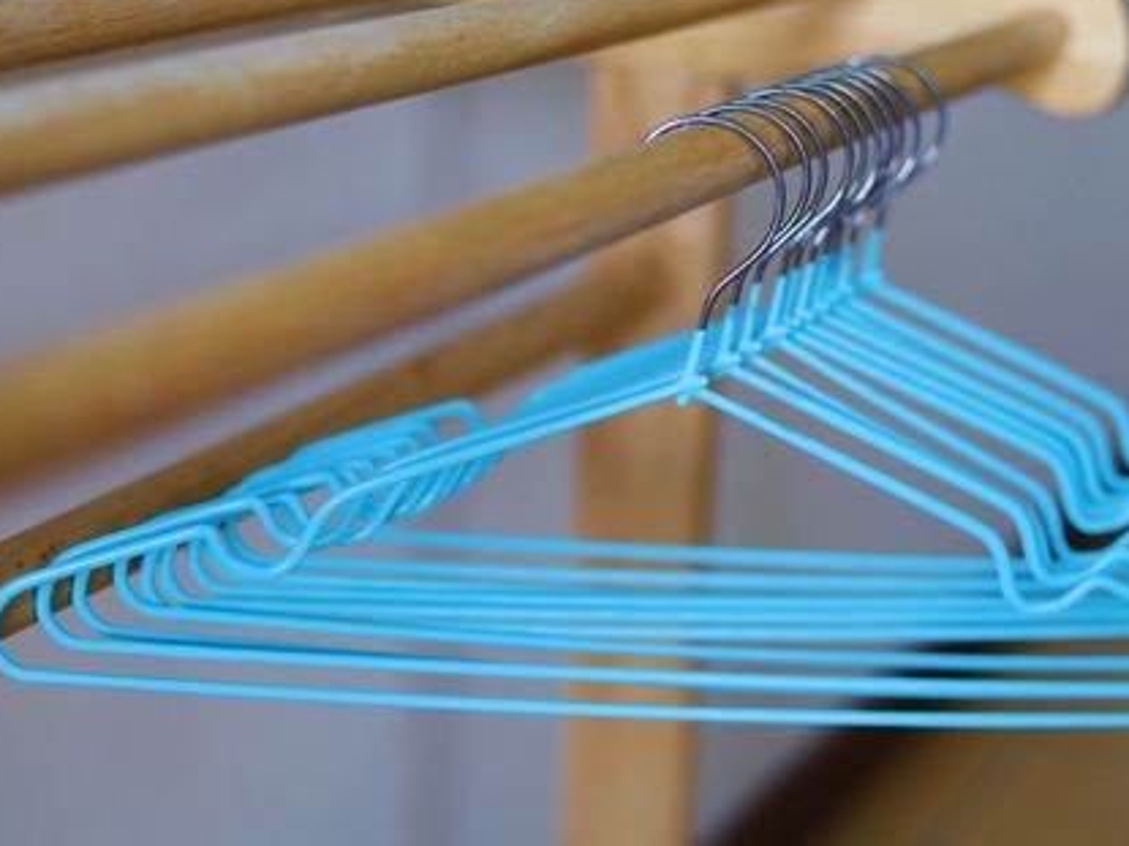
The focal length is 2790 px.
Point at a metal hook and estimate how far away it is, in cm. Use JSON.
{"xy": [776, 189], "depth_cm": 86.4}
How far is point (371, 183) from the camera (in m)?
1.245
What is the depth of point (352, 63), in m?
0.782
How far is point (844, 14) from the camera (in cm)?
112.1
